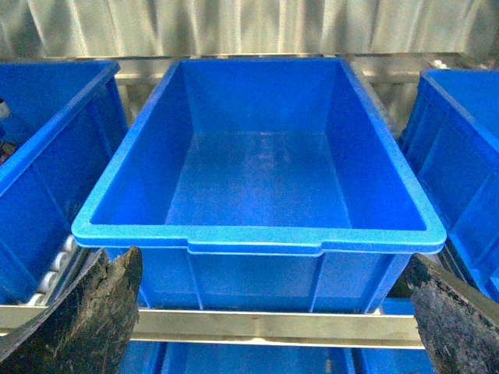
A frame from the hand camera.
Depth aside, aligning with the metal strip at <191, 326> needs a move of 0.08 metres left and 0.26 metres down.
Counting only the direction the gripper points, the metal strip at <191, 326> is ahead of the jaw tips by 0.17 metres.
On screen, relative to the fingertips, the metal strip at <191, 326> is lower.
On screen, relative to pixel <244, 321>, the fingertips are higher.
